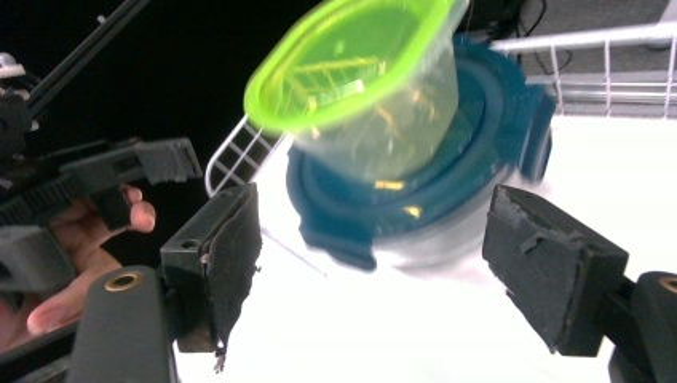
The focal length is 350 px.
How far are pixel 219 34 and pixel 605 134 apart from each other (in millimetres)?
1086

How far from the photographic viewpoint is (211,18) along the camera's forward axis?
3.541 ft

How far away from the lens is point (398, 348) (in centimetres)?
39.4

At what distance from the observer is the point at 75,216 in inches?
8.70

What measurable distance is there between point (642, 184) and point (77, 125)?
118.7 cm

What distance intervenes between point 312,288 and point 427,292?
181 mm

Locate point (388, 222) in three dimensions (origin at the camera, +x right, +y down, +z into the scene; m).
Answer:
(0.025, 0.014, 0.166)

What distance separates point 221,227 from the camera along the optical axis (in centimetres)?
7.8

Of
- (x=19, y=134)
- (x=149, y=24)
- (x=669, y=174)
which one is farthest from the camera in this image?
(x=149, y=24)

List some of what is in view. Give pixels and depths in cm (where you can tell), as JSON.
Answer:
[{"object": "lime-green lid", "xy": [368, 88]}, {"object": "dark blue clip lid", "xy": [447, 184], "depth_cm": 16.1}]

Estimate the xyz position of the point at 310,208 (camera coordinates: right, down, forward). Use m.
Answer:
(-0.015, 0.009, 0.200)

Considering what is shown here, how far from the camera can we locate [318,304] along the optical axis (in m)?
0.49

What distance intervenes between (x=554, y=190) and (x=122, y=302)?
43.7 cm

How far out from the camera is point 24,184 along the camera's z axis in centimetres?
18.2

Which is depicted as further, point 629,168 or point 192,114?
point 192,114

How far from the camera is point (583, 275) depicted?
0.218 ft

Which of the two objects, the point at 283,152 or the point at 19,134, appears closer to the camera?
the point at 19,134

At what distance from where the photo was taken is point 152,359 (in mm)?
49
